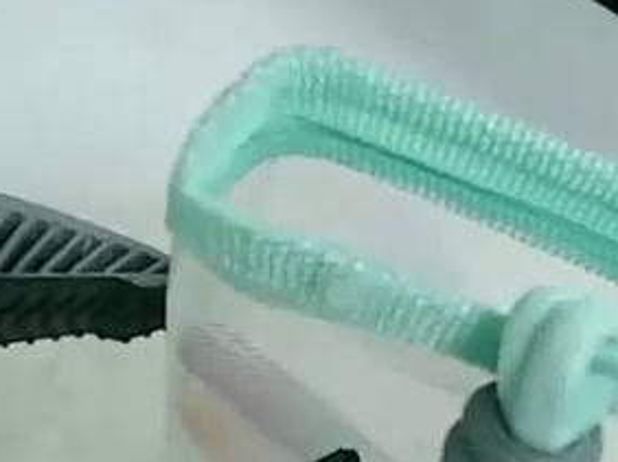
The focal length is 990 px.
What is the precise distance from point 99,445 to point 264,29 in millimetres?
205

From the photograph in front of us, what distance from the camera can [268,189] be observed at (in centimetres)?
39.3

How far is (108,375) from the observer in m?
0.34

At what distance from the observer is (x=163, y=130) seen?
0.40 m

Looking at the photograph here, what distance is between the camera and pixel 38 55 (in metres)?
0.42

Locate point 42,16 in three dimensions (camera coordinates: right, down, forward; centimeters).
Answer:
(-10.7, -8.7, 43.3)

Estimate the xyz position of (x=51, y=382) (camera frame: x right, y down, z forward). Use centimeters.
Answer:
(-8.3, 5.0, 33.2)

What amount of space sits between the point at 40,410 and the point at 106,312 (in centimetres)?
17.3

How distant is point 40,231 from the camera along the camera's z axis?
0.545ft

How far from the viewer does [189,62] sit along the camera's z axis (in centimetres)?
42.8

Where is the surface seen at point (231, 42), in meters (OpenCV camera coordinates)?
(-0.032, -0.080, 0.438)

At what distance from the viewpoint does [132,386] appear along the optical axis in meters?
0.34

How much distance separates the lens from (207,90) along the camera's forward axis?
1.376ft

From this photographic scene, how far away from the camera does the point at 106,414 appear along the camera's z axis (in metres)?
0.33
